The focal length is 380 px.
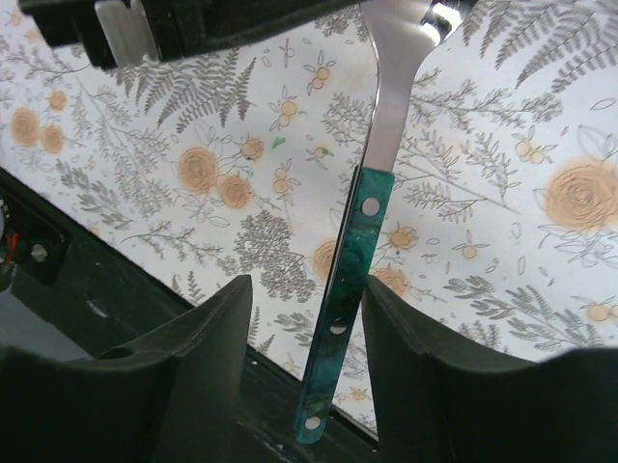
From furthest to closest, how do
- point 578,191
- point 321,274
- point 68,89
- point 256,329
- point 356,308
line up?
point 68,89, point 256,329, point 321,274, point 578,191, point 356,308

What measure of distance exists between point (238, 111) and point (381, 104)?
216 millimetres

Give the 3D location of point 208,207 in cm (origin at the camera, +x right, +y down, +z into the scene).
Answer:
(-8.9, -2.4, 33.3)

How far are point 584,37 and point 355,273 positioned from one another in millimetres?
225

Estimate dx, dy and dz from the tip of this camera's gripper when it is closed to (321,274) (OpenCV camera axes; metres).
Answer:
(0.011, 0.012, 0.158)

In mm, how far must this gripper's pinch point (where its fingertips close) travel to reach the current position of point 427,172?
162

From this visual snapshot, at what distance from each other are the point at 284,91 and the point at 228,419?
0.251 m

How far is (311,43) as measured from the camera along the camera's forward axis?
0.284 m

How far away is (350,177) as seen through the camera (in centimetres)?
28.8

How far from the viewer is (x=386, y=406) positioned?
10.0 cm

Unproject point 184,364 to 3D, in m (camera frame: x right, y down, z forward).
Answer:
(-0.023, 0.024, 0.071)

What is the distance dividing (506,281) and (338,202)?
13.3 cm

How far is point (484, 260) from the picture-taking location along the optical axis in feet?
0.873

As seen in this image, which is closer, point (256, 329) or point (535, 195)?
point (535, 195)

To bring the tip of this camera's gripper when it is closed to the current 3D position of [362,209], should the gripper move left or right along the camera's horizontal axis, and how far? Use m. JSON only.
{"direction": "right", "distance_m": 0.019}

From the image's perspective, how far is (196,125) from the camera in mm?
325

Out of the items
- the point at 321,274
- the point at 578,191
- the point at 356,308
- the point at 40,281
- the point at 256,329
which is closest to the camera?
the point at 356,308

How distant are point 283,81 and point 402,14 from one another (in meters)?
0.197

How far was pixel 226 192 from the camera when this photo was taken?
12.79 inches

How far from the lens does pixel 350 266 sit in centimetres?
13.2

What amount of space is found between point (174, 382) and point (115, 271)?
35.7 cm

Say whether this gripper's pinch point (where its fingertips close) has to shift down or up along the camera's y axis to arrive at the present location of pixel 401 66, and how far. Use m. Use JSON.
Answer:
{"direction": "up", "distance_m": 0.072}

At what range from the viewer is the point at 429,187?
0.271m

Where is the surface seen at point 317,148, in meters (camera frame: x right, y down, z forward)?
(0.006, -0.068, 0.294)

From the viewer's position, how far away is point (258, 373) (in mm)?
340

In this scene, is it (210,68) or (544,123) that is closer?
(544,123)

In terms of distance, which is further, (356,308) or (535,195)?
(535,195)
